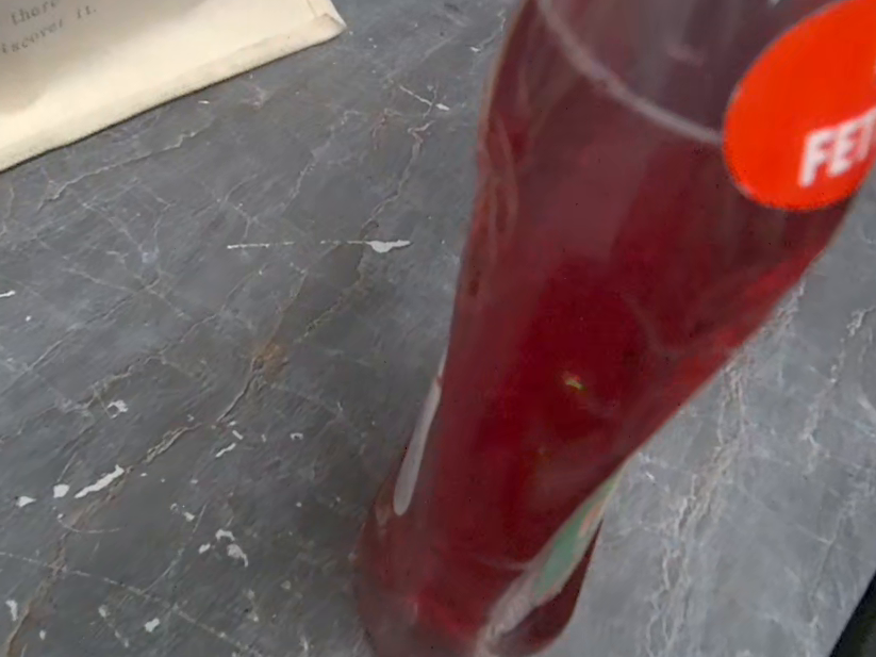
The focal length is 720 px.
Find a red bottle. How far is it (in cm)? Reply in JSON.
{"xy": [726, 12], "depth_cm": 6.3}
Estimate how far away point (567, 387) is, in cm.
8.8
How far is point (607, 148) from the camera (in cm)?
7.1
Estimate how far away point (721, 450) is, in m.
0.243
